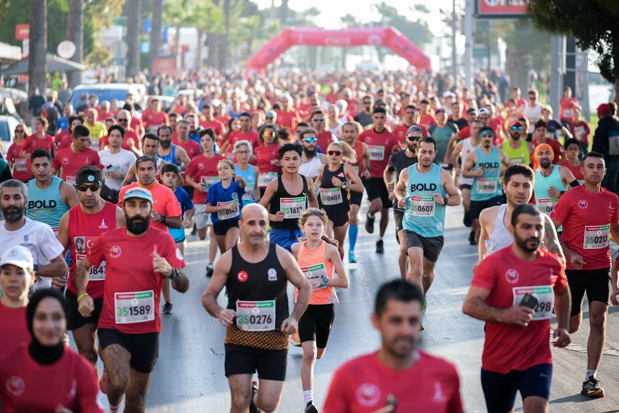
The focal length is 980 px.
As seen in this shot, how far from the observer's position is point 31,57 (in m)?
34.1

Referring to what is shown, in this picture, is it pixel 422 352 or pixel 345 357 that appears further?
pixel 345 357

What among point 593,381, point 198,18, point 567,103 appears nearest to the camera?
point 593,381

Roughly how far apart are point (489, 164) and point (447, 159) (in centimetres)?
321

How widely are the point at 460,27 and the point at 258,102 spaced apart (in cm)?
1334

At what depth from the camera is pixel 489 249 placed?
23.5ft

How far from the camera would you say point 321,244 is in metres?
8.01

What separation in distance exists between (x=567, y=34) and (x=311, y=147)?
4395 mm

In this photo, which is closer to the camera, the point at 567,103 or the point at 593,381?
the point at 593,381

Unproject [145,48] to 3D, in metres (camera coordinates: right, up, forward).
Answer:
(-12.61, 12.11, 74.88)

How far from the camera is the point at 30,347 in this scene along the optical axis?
463 cm

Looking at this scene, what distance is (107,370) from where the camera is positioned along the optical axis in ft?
20.6

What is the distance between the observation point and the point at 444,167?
57.1 feet

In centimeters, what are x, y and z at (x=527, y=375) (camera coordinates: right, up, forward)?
(124, -97, 557)

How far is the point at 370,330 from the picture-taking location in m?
9.91

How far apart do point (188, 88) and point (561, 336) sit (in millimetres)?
43466

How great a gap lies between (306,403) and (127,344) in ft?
5.13

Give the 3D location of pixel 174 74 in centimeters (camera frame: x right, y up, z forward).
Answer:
(-862, 847, 6244)

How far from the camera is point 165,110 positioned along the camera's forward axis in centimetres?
2983

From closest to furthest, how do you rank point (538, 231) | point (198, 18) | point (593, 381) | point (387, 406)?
point (387, 406) < point (538, 231) < point (593, 381) < point (198, 18)

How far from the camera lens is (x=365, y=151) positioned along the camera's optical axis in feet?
46.2

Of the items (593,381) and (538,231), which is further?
(593,381)

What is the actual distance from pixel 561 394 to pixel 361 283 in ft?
15.5
